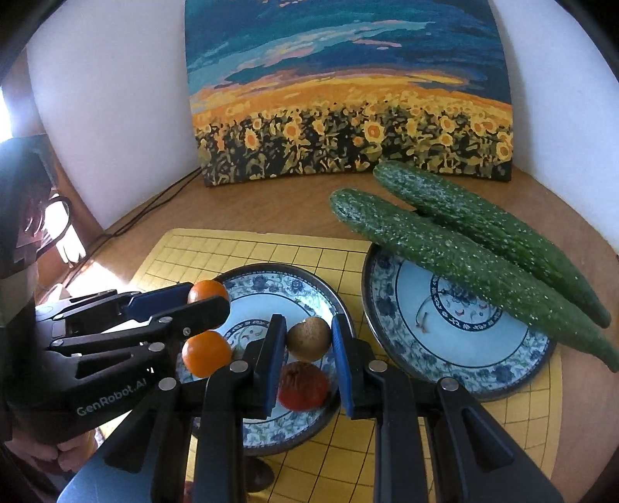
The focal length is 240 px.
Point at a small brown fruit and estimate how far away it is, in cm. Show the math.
Pixel: (308, 337)
Edges: (299, 322), (320, 358)
Span in the image = √((320 − 299)² + (358 − 322)²) = 42 px
Actual span ≈ 2.1 cm
Depth = focal length × actual span ÷ span in the image = 240 × 2.1 ÷ 42 = 12.0 cm
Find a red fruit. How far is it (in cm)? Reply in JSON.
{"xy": [303, 391], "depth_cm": 11.2}
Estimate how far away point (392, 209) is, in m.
0.160
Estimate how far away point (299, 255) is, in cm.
21.9
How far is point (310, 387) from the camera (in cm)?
11.3
